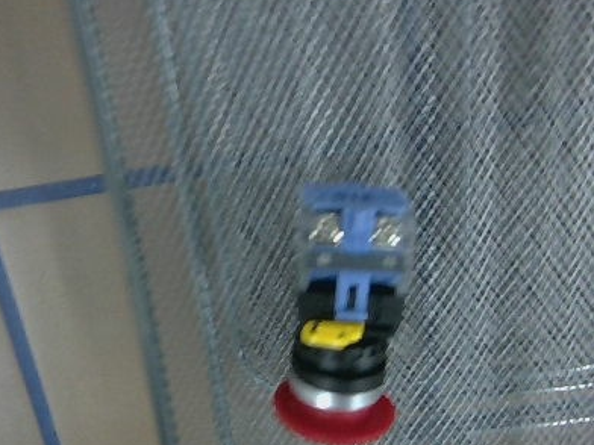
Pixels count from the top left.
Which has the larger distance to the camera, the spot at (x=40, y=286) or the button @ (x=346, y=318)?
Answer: the spot at (x=40, y=286)
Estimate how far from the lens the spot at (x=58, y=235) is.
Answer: 37.2 cm
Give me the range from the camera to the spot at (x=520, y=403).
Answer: 40.7 cm
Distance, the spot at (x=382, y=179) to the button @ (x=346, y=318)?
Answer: 9.1 cm
